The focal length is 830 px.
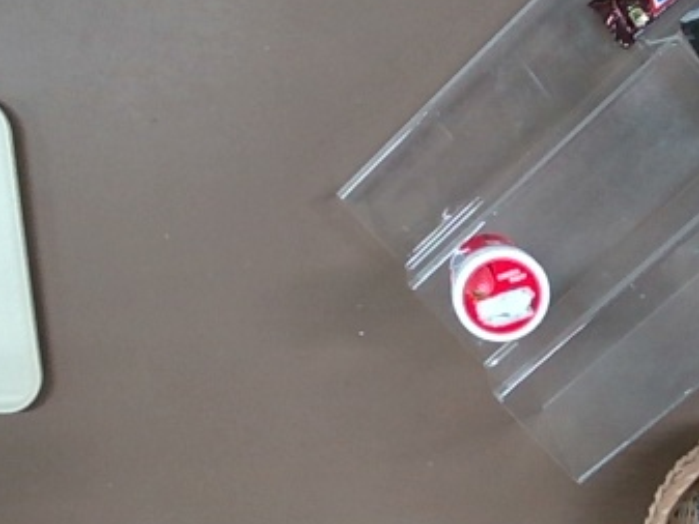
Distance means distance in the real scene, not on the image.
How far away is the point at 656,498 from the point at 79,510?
1.470 ft

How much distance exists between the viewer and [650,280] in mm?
595

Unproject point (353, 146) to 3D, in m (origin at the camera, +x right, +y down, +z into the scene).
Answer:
(0.003, -0.083, 0.593)

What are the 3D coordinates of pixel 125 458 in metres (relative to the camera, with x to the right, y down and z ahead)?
(-0.179, 0.158, 0.650)

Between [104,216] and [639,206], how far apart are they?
1.281 feet

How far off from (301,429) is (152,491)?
0.14 metres

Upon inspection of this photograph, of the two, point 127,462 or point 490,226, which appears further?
point 127,462

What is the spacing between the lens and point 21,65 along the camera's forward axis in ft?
1.98

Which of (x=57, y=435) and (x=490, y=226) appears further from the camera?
(x=57, y=435)

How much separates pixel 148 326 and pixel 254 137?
0.544 ft

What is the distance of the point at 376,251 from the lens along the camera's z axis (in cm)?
60.6

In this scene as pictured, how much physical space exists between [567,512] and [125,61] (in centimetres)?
47.3

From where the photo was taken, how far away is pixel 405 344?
616mm

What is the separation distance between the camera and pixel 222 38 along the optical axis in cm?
58.7

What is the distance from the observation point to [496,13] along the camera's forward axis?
1.868ft

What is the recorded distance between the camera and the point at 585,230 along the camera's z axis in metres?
0.59

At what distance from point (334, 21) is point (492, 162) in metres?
0.15

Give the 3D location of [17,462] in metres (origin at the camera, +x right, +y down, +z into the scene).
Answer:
(-0.268, 0.163, 0.659)

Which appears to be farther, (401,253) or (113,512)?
(113,512)

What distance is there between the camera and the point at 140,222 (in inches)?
24.20

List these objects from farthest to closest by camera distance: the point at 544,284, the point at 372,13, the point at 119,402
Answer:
1. the point at 119,402
2. the point at 372,13
3. the point at 544,284

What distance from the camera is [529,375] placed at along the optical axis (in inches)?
23.88

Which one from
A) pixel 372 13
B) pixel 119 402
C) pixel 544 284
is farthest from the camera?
pixel 119 402
